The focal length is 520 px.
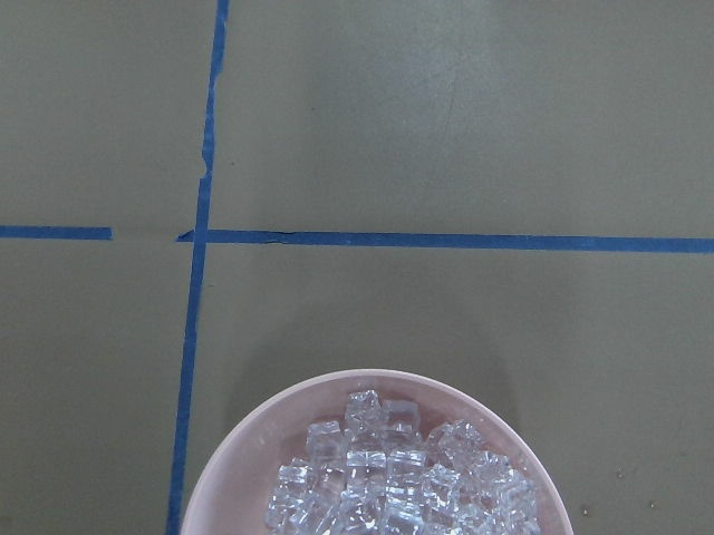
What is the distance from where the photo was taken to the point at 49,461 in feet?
1.261

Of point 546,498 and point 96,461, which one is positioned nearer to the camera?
point 546,498

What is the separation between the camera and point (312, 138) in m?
0.397

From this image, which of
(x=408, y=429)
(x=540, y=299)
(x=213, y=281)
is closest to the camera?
(x=408, y=429)

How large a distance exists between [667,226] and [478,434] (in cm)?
20.4

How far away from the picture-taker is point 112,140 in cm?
41.5

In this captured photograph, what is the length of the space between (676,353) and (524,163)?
0.550ft

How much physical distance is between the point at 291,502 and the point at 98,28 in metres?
0.403

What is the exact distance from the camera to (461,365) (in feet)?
1.193

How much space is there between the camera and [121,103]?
1.373 ft

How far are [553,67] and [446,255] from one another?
164mm

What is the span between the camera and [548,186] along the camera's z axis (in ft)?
1.228

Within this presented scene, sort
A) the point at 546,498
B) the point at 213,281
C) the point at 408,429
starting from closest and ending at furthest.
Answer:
the point at 546,498
the point at 408,429
the point at 213,281

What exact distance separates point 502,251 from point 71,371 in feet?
1.100

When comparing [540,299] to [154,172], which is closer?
[540,299]

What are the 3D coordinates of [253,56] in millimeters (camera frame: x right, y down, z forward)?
(-83, -168, 412)

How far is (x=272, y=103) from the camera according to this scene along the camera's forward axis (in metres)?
0.405

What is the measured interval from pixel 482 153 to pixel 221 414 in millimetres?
271

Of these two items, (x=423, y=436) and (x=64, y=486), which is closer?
(x=423, y=436)

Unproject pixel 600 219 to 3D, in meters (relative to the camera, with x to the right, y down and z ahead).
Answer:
(0.173, -0.033, 0.368)

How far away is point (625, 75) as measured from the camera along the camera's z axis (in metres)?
0.380

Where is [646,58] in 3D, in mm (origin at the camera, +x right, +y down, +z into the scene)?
(213, -153, 380)

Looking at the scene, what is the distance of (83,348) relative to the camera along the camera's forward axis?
15.50 inches
